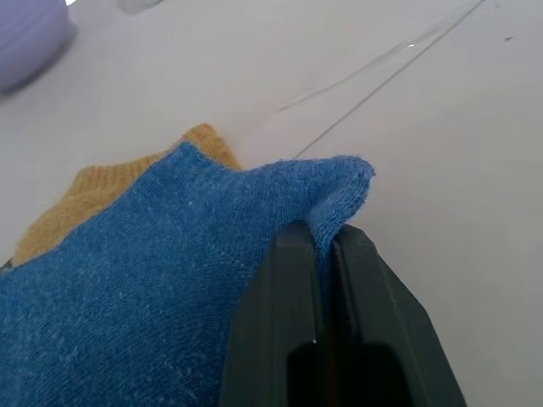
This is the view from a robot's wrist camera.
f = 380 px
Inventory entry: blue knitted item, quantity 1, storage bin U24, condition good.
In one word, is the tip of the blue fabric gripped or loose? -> Gripped
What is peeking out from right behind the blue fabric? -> A mustard-yellow piece of fabric is peeking out behind the blue one.
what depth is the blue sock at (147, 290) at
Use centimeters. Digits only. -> 10.4
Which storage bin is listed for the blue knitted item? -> Bin U24
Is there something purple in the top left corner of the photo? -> Yes, there is a rounded pale purple object in the top left corner.
